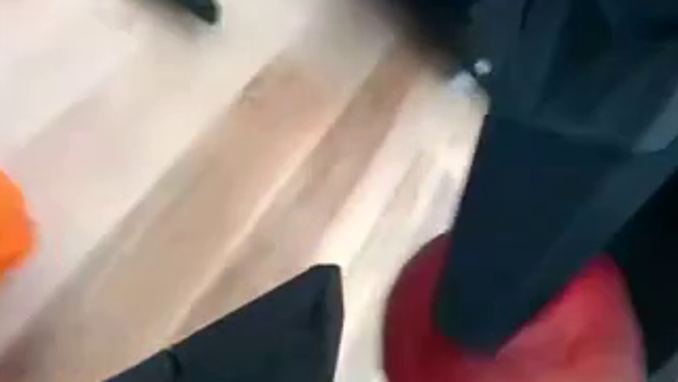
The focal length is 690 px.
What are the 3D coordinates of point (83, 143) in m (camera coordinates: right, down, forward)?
(-0.096, -0.019, 0.288)

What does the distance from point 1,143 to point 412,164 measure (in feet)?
0.65

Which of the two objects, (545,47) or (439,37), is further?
(439,37)

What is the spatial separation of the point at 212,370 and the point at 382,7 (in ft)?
1.20

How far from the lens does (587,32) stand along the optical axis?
11.6 cm

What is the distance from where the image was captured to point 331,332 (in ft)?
0.34

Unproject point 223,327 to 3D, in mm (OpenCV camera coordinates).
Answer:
(-13, 16, 85)

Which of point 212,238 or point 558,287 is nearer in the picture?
point 558,287

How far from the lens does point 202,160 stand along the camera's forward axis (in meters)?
0.31

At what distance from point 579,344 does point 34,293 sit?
0.700ft

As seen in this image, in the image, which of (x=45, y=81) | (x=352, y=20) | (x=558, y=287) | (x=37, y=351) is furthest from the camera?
(x=352, y=20)

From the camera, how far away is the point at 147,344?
0.28m

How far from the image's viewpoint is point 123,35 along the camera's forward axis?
31.2 cm

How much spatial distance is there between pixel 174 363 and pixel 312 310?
2.1 cm

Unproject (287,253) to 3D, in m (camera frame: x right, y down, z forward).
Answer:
(-0.022, 0.028, 0.323)

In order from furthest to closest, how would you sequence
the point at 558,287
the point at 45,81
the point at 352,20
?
the point at 352,20, the point at 45,81, the point at 558,287

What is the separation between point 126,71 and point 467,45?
20.3cm

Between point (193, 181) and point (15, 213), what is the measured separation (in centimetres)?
7.8

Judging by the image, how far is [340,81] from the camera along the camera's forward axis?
37.5 cm

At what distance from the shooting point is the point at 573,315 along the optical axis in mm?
100

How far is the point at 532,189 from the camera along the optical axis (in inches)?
4.07

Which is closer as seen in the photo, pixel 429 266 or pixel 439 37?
pixel 429 266

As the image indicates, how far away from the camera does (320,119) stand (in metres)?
0.36
